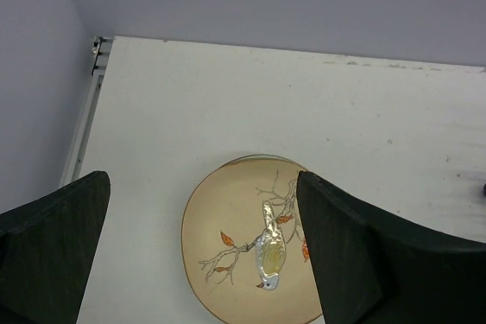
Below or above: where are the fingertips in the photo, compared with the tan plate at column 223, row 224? Above.
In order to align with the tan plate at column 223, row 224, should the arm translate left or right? Right.
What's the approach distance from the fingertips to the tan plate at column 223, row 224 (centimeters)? 10.0 centimeters.
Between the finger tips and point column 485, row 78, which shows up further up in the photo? Point column 485, row 78.
